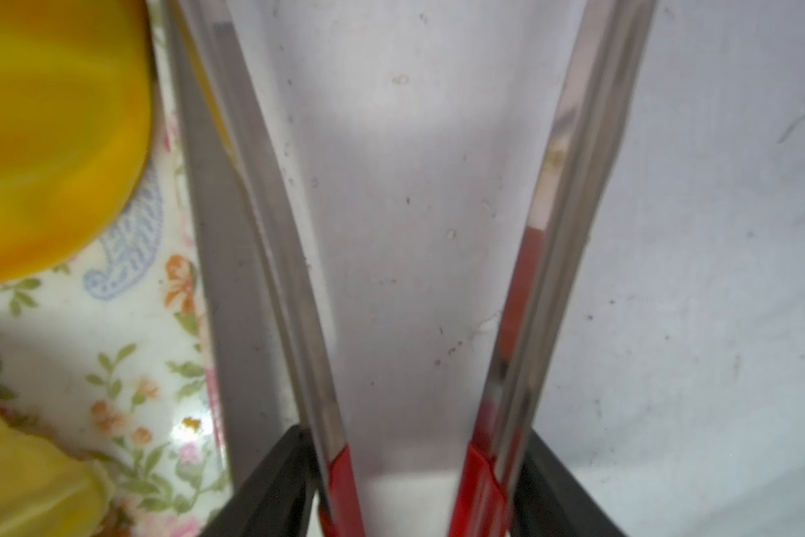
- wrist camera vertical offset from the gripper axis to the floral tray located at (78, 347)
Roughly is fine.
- Up: 3 cm.
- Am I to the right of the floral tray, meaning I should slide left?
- Yes.
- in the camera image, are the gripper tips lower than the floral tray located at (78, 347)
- Yes.
